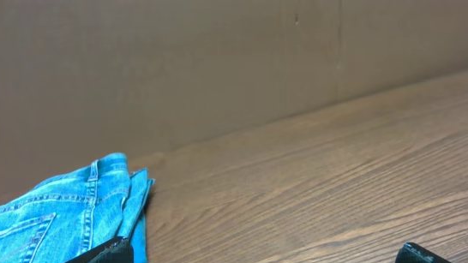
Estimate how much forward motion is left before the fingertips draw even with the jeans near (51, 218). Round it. 20 centimetres
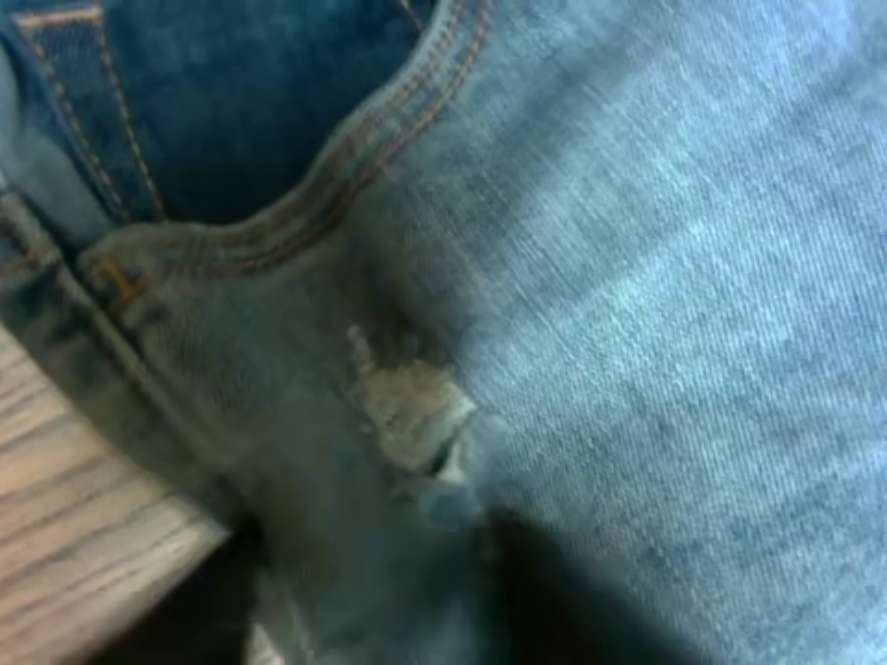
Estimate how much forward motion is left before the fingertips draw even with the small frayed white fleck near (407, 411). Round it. 2 centimetres
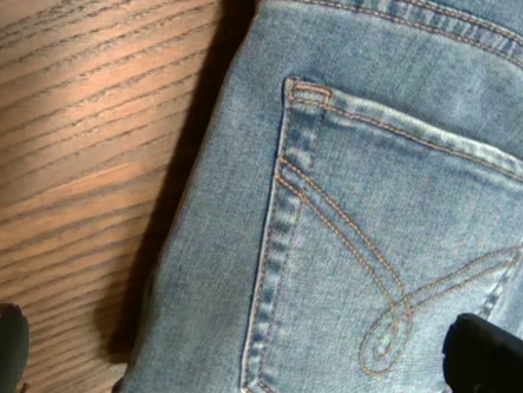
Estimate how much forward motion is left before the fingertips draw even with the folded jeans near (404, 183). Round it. 8 centimetres
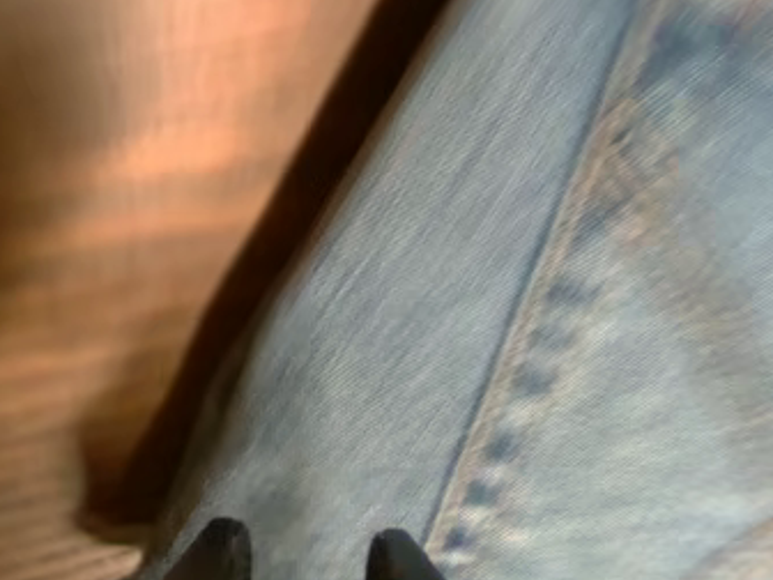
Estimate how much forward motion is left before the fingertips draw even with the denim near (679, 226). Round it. 8 centimetres
